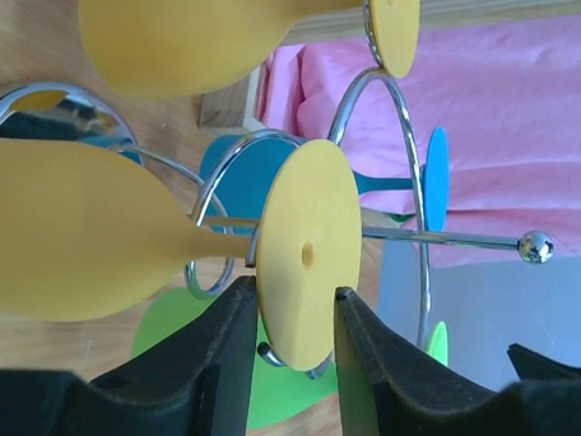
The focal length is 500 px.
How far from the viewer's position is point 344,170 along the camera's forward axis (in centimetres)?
17.7

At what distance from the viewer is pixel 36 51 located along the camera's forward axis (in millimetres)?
330

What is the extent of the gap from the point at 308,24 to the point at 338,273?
0.348 metres

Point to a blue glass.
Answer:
[261, 175]

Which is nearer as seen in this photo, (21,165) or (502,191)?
(21,165)

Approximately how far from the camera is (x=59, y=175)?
0.192 m

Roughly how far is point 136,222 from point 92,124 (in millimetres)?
203

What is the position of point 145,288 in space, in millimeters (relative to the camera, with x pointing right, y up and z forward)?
(-57, -28, 196)

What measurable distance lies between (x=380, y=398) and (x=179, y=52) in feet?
0.753

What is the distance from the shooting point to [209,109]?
1.574 ft

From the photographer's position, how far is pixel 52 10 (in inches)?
13.36

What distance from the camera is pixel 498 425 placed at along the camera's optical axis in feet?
0.111

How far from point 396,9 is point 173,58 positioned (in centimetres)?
11.4

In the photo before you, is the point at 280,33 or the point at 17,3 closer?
the point at 280,33

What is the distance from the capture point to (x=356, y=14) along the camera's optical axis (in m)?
0.444

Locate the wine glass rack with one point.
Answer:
[7, 124]

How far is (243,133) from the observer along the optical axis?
477 mm

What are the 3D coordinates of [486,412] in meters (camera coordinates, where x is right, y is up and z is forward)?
(0.014, -0.014, 0.036)

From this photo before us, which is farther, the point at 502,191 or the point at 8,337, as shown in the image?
the point at 502,191
